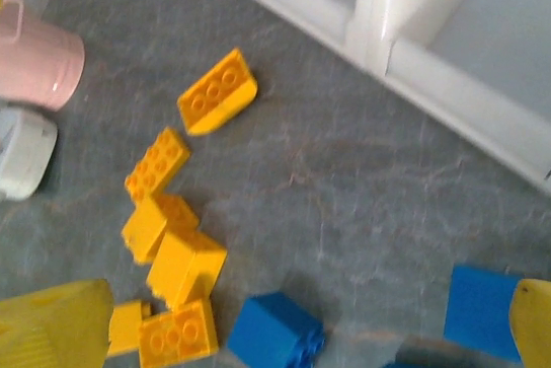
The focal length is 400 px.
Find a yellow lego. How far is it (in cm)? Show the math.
Pixel: (227, 89)
Opposite edges: (202, 78), (234, 115)
Span in pixels = sqrt((234 - 202)^2 + (115 - 78)^2) = 49 px
Physical span: about 3.7 cm
Depth = focal length * physical span / span in pixels = 400 * 3.7 / 49 = 30.2 cm
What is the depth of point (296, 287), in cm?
24.6
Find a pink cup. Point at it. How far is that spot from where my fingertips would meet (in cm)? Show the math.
Where the fingertips would meet: pixel (312, 298), depth: about 9.3 cm
Pink cup: pixel (33, 61), depth: about 38.3 cm
Ahead = object depth - fingertip depth = 38.3 - 9.3 = 29.0 cm
Right of the fingertips: about -27.1 cm
Down from the fingertips: about -12.2 cm
Distance = sqrt(ahead^2 + right^2 + down^2) = sqrt(29.0^2 + (-27.1)^2 + (-12.2)^2) = 41.5 cm
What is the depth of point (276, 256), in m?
0.26
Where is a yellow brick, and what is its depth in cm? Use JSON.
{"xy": [128, 315], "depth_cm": 28.8}
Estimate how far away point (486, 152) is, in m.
0.21
